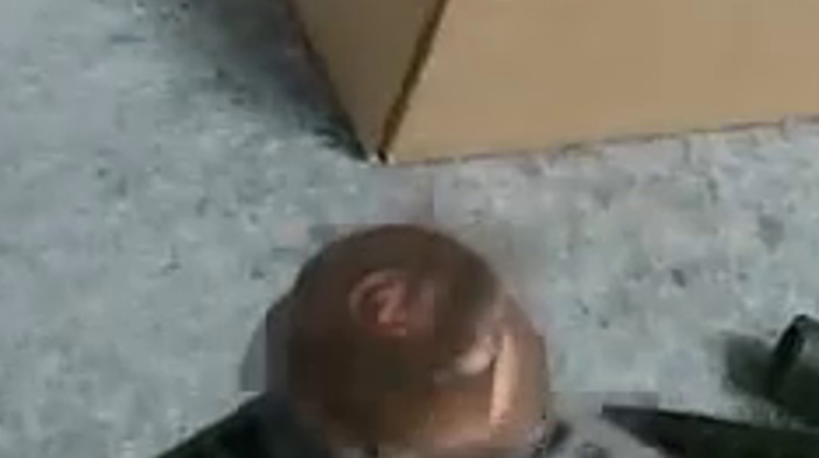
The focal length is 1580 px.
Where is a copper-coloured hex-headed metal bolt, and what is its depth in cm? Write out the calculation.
Pixel: (400, 351)
Edges: (319, 448), (503, 281)
Size in the image = sqrt((503 - 319)^2 + (448 - 281)^2) = 248 px
Physical size: about 1.7 cm
Distance = focal length * physical size / size in the image = 1580 * 1.7 / 248 = 10.8 cm
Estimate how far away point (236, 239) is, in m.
0.292
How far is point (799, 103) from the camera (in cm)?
36.0
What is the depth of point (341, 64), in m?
0.320
